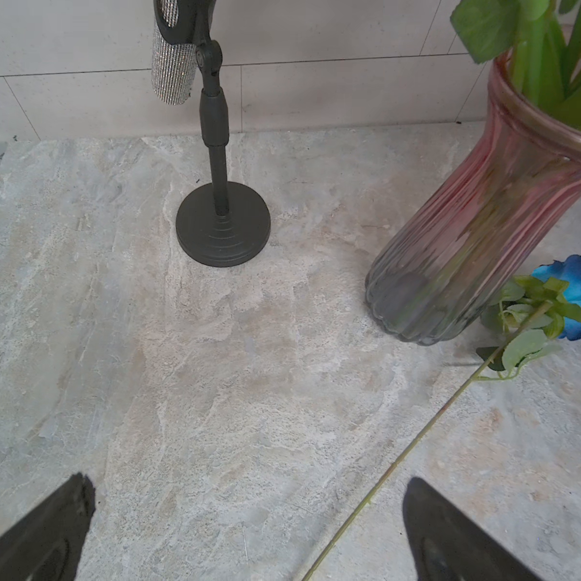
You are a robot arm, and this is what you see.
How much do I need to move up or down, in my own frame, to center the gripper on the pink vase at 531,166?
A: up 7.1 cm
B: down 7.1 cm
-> A: up 7.1 cm
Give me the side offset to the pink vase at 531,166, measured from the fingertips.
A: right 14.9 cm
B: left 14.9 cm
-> A: right 14.9 cm
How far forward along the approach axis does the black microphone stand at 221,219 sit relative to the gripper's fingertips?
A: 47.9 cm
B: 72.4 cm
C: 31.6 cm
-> C: 31.6 cm
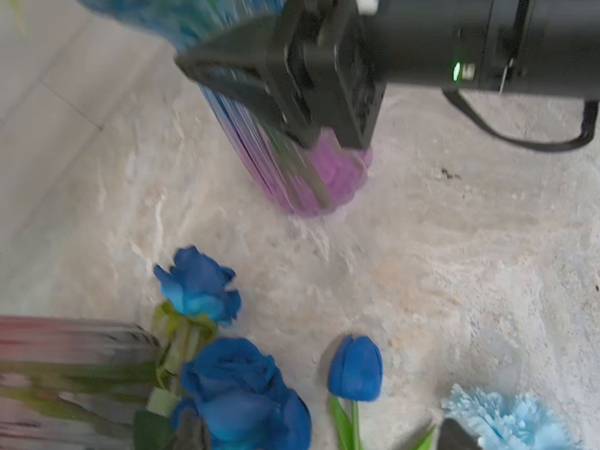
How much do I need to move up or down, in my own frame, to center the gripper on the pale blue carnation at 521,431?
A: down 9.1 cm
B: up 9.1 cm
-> A: down 9.1 cm
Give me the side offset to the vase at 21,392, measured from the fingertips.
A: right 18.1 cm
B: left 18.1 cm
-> B: left 18.1 cm
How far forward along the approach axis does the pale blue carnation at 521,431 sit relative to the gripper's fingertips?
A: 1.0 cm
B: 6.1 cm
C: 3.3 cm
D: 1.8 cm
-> B: 6.1 cm
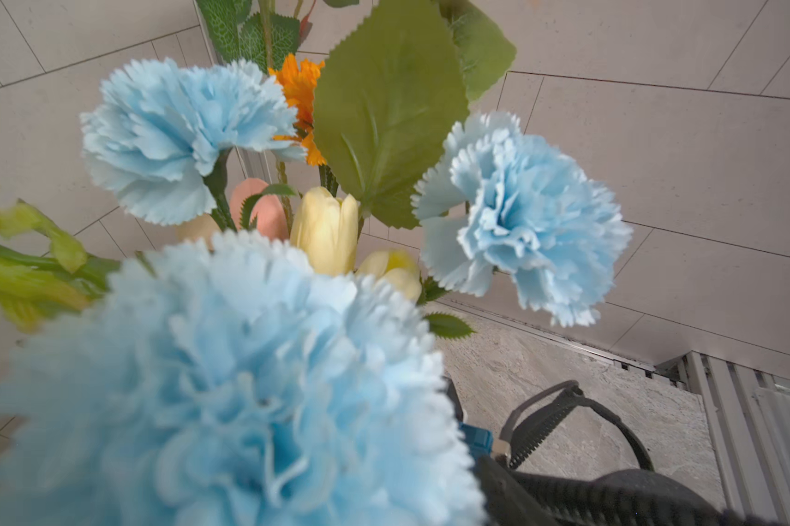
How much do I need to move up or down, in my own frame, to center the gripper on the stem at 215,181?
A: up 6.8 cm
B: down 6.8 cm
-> A: up 6.8 cm
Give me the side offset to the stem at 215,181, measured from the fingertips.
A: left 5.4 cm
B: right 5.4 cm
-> A: left 5.4 cm
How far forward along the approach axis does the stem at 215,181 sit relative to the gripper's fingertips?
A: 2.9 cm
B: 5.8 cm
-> B: 5.8 cm
